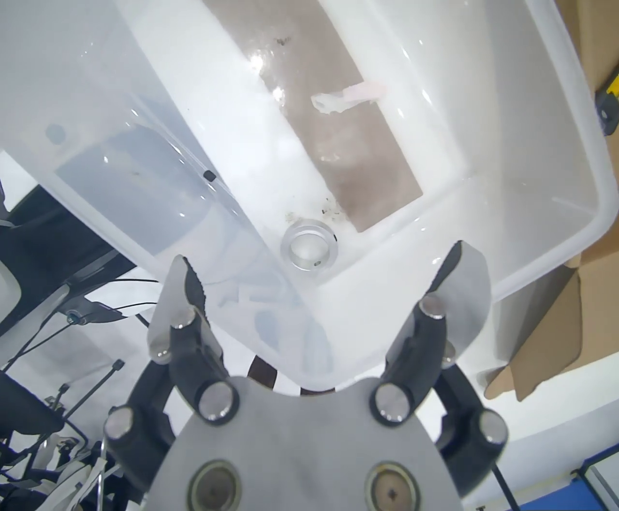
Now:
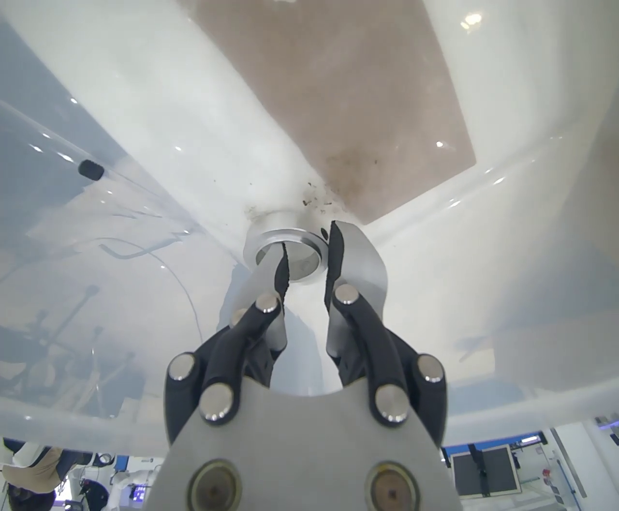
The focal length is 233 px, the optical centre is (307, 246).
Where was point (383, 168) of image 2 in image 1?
[368, 193]
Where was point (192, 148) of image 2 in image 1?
[267, 176]
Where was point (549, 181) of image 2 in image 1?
[477, 205]
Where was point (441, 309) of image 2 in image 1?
hidden
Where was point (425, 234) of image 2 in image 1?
[402, 242]
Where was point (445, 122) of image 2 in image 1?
[399, 168]
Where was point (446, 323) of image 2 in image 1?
hidden
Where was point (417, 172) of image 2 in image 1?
[388, 196]
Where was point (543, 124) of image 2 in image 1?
[457, 169]
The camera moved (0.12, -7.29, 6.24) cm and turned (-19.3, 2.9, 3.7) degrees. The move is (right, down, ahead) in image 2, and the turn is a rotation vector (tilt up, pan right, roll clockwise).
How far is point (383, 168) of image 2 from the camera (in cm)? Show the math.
In image 1: (368, 193)
Lens distortion: small
Corrected for the turn = (368, 193) rotated by (19.3, -2.9, -3.7) degrees = (357, 97)
Disparity in y = 97 - 168 = -71 px
Pixels from centre = 97 - 246 = -149 px
Depth = (focal length * move down - pixels from centre * move ahead) / disparity = (233 * (-7.29) - (-149) * 6.24) / (-71) = (-1698.57 - (-929.76)) / (-71) = -768.81 / (-71) = 10.8 cm
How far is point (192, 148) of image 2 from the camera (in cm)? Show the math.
In image 1: (267, 176)
Lens distortion: small
Corrected for the turn = (267, 176) rotated by (19.3, -2.9, -3.7) degrees = (238, 79)
Disparity in y = 79 - 148 = -69 px
Pixels from centre = 79 - 246 = -167 px
Depth = (focal length * move down - pixels from centre * move ahead) / disparity = (233 * (-7.29) - (-167) * 6.24) / (-69) = (-1698.57 - (-1042.08)) / (-69) = -656.49 / (-69) = 9.5 cm
